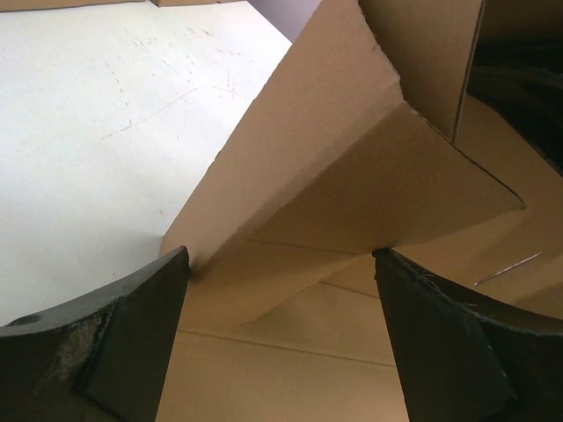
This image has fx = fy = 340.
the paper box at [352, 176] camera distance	95mm.
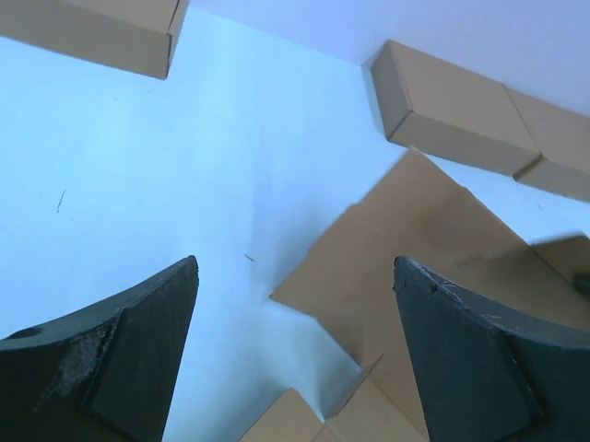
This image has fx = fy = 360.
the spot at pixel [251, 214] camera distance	392mm.
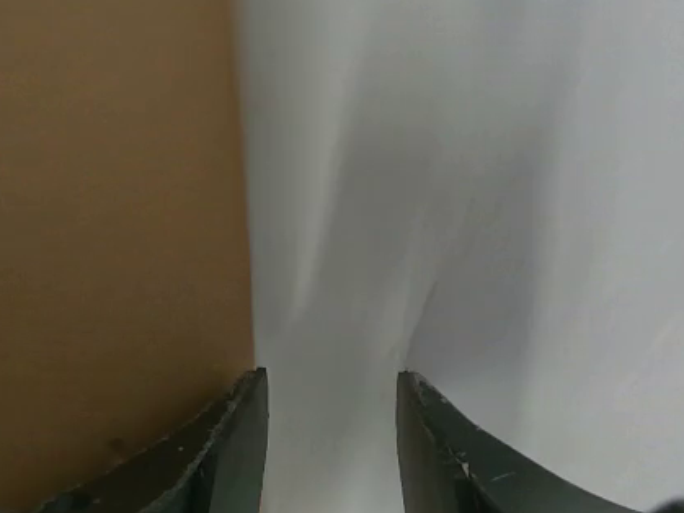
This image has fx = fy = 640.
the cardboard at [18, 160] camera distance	142mm.
